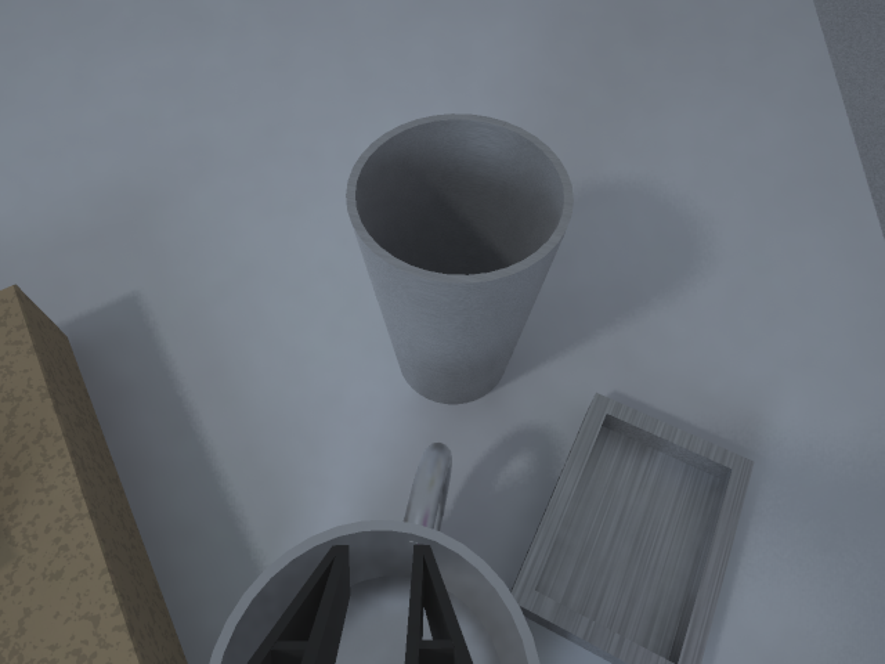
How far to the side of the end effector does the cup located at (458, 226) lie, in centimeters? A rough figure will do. 2 cm to the right
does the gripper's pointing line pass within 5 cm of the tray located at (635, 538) No
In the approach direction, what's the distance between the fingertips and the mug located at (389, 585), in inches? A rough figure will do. Roughly 5 in
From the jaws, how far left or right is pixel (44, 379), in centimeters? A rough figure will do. 14 cm to the left
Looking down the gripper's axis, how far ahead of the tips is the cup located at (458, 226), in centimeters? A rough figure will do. Roughly 17 cm
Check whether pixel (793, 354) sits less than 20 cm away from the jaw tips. No
